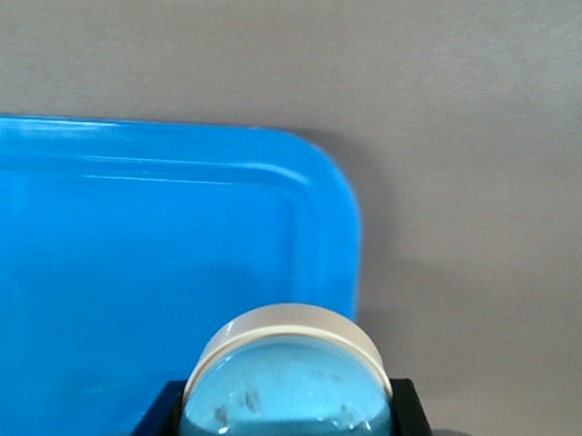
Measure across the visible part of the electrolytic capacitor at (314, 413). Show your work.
True size ≈ 5.3 cm
Edges: (182, 413), (390, 413)
Size in the image = 390 − 182 = 208 px
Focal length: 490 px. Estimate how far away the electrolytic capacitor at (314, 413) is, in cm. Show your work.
Distance = focal length × true size ÷ size in the image = 490 × 5.3 ÷ 208 = 12.5 cm
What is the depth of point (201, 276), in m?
0.210
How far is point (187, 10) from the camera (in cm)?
18.9
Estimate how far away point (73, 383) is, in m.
0.225
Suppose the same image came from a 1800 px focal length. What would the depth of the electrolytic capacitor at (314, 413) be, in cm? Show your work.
Distance = focal length × true size ÷ size in the image = 1800 × 5.3 ÷ 208 = 45.9 cm
